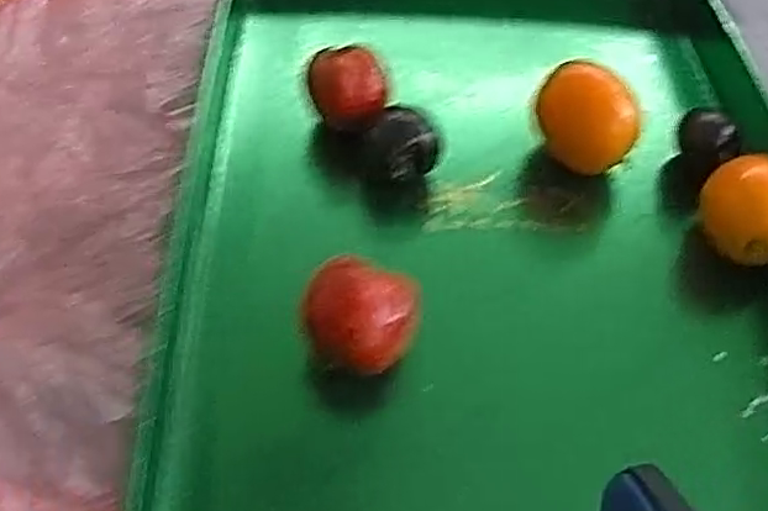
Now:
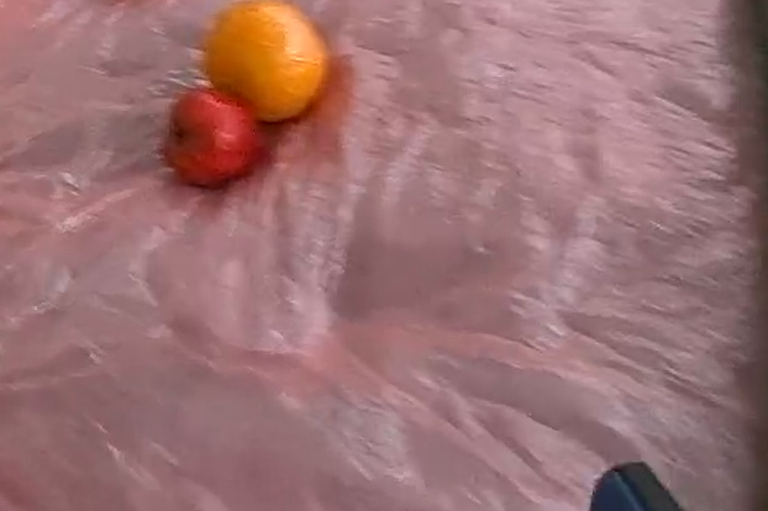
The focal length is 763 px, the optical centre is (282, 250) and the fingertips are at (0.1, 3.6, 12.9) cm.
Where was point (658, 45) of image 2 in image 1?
[124, 67]
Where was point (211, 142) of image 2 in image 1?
out of view
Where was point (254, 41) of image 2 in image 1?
out of view
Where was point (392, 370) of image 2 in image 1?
out of view
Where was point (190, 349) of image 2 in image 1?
out of view
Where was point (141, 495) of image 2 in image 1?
out of view
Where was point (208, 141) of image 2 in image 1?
out of view
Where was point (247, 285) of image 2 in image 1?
out of view
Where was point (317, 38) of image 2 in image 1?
out of view
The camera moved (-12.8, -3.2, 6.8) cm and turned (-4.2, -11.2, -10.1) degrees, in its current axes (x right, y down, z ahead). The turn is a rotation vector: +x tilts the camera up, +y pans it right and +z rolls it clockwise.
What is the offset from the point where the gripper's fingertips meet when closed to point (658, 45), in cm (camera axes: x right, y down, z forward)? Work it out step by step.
Match in image 1: (124, 67)
Lens distortion: too large to triangulate
Depth by eye ~ 25.0 cm
Right of the camera ~ 13.9 cm
Down from the camera ~ -7.6 cm
From the fingertips = (right, down, depth) - fingertips = (13.9, -7.6, 25.0) - (0.1, 3.6, 12.9) = (13.8, -11.2, 12.1) cm
Would the fingertips close on that exact spot? no
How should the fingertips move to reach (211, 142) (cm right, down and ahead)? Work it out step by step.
Match in image 1: out of view, so can't triangulate
Depth by eye ~ 24.6 cm
Right of the camera = (x - centre x) * depth / focal length = (211 - 282) * 24.6 / 763 = -2.3 cm
Down from the camera = (y - centre y) * depth / focal length = (142 - 250) * 24.6 / 763 = -3.5 cm
From the fingertips = (right, down, depth) - fingertips = (-2.3, -3.5, 24.6) - (0.1, 3.6, 12.9) = (-2.4, -7.1, 11.7) cm
Would the fingertips close on that exact spot? no
